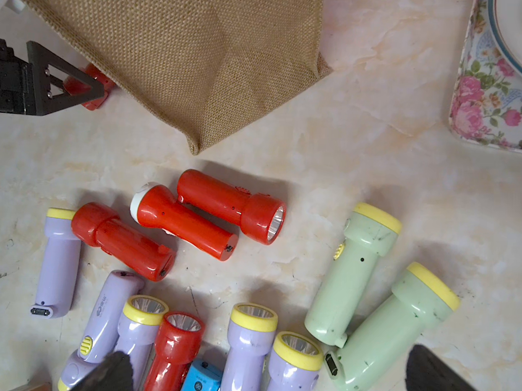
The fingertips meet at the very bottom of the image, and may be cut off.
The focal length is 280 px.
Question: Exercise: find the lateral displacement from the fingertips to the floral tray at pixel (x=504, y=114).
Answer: Right: 22.9 cm.

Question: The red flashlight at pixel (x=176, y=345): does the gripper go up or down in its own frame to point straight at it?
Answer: Down.

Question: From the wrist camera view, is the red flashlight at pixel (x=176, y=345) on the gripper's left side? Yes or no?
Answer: Yes.

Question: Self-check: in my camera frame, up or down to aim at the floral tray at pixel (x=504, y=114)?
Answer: Up.

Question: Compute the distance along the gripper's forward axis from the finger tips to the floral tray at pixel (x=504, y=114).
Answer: 22.3 cm.

